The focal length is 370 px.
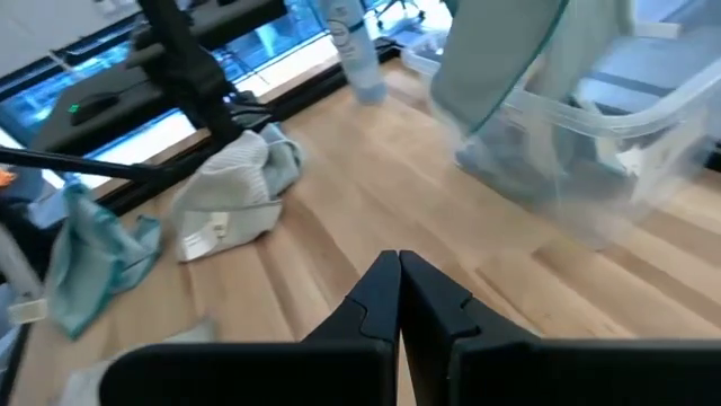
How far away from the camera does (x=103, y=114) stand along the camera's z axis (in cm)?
90.4

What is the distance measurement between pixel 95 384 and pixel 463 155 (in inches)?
17.79

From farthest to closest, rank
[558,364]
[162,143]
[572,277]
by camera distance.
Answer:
[162,143]
[572,277]
[558,364]

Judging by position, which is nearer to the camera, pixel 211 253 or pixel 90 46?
pixel 211 253

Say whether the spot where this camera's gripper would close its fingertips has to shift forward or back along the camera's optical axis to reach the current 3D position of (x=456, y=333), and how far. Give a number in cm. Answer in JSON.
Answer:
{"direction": "back", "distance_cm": 4.8}

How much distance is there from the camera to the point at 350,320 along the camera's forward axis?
0.212ft

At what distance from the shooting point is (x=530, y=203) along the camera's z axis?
36.0 centimetres

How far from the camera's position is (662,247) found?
302mm

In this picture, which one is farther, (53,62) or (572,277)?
(53,62)

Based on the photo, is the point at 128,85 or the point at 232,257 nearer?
the point at 232,257

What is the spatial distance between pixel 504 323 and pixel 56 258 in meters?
0.612

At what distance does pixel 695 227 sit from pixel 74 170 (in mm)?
799

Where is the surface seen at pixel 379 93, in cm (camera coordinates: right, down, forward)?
(2.1, -19.1, 63.0)

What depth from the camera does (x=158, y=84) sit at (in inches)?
36.37

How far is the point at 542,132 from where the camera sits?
0.272 m

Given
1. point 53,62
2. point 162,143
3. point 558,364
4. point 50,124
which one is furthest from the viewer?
point 53,62

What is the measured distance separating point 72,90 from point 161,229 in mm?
915

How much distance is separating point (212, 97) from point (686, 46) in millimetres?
605

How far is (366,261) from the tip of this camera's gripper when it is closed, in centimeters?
28.8

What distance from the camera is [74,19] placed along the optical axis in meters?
2.534

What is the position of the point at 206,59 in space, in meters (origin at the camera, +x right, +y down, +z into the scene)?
(-0.255, -0.230, 0.578)

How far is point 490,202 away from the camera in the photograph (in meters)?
0.396

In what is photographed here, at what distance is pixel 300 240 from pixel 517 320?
26.0 cm

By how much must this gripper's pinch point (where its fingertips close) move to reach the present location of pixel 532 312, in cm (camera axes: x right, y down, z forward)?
(12.5, 7.1, 19.0)

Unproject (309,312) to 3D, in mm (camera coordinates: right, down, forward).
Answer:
(-58, 110, 370)

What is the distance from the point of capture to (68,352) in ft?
1.440

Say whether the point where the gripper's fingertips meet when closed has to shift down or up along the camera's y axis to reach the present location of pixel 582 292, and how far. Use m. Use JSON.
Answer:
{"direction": "down", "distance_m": 0.054}
